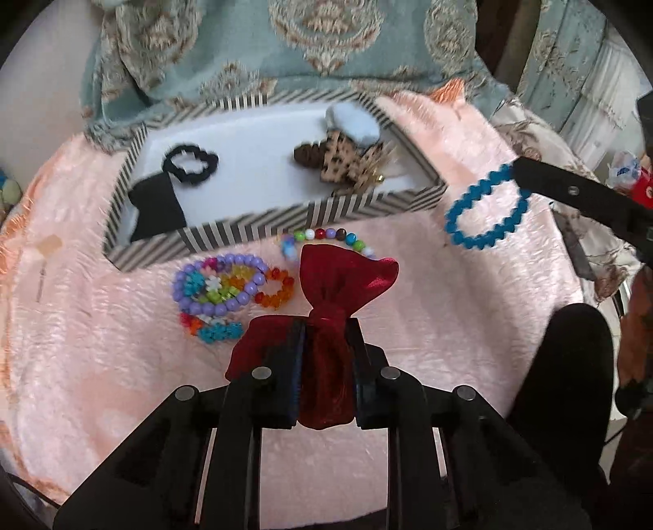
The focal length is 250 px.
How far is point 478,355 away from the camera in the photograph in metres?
0.173

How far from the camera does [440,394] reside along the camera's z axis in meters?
0.069

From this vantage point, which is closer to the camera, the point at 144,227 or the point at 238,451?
the point at 238,451

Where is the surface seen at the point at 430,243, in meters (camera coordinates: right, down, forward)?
(0.103, -0.023, 0.227)

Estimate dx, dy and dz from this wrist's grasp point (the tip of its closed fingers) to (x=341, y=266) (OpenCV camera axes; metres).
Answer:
(0.010, -0.035, 0.001)

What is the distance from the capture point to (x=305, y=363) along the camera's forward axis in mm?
101

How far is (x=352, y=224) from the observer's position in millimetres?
230

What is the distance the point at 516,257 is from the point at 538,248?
6.7cm

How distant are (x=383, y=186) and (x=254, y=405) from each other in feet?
0.803

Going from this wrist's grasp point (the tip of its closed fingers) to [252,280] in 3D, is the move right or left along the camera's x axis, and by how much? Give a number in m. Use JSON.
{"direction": "left", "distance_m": 0.052}

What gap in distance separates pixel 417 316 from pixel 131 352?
0.229 meters

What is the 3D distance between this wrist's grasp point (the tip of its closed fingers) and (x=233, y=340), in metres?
0.075

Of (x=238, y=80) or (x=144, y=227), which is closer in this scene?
(x=144, y=227)

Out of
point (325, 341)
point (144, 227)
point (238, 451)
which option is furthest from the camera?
point (144, 227)

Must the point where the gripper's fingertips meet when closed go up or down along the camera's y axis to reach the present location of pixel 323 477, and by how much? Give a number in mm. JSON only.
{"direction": "down", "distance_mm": 107}

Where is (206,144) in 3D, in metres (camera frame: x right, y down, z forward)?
(-0.150, -0.157, 0.270)

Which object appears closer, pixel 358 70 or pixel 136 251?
pixel 136 251

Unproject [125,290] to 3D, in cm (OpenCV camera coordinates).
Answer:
(-17.3, 2.0, 17.0)

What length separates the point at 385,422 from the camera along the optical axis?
65 mm

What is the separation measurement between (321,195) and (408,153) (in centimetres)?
12.6

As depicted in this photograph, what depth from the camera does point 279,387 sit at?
0.240 feet

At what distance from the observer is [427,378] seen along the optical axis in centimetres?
16.2

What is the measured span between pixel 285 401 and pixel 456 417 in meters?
0.051

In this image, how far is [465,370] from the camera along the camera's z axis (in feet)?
0.549

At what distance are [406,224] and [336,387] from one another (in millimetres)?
185

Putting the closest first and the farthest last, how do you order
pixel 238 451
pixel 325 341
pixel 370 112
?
1. pixel 238 451
2. pixel 325 341
3. pixel 370 112

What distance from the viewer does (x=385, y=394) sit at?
70 mm
